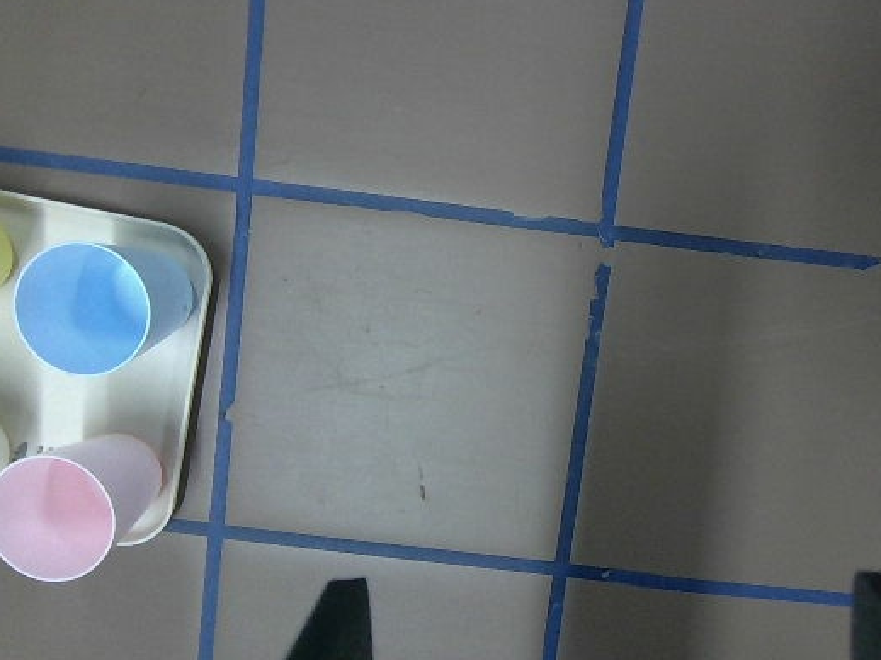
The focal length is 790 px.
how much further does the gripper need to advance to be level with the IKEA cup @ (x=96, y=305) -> 33.7 cm
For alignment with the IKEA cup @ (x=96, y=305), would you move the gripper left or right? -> left
